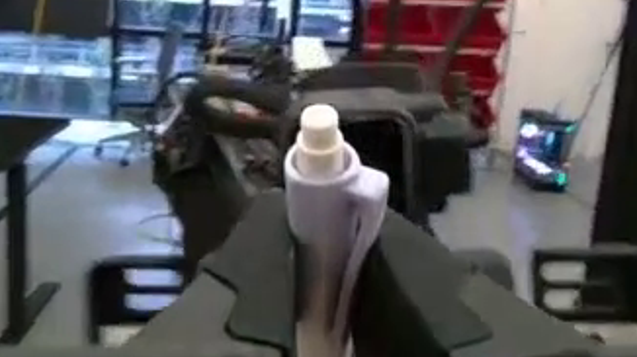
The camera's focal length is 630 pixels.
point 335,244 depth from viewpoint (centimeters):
9
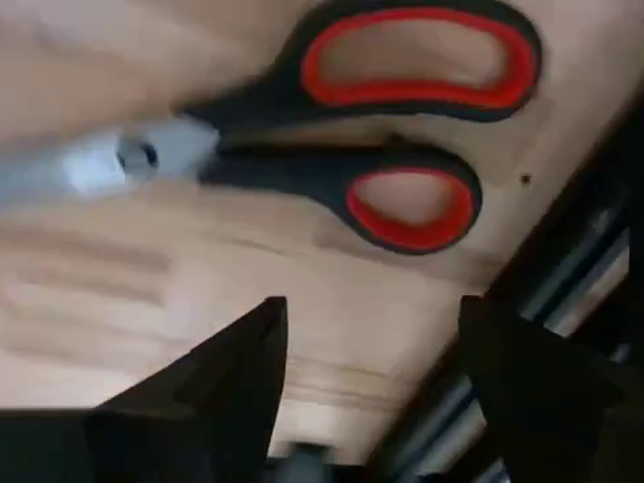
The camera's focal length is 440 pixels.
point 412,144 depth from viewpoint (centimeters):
13
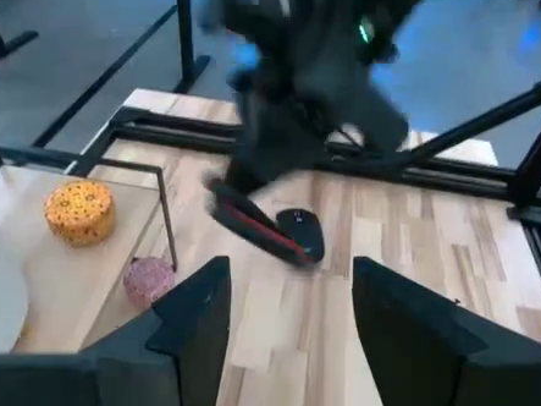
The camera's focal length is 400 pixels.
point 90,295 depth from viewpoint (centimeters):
33
